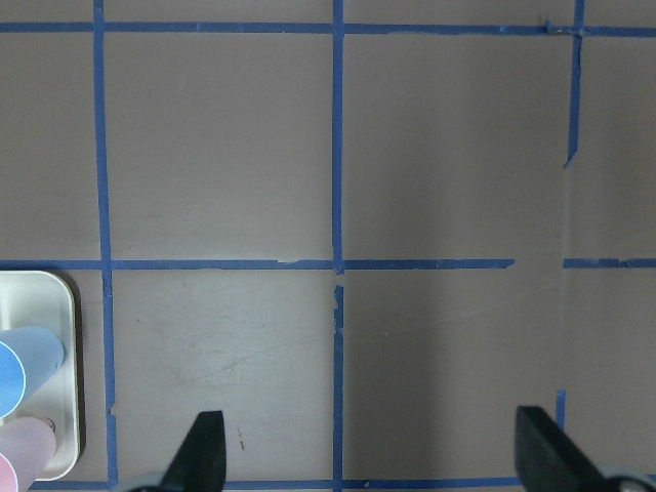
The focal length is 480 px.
- How far does the hand have to reach forward to get level with the cup at <31, 349>? A rough figure will do.
- That'd be 272 mm.
- How far must I translate sideways so my jaws align with the cup at <31, 349>? A rough figure will do.
- Approximately 293 mm left.
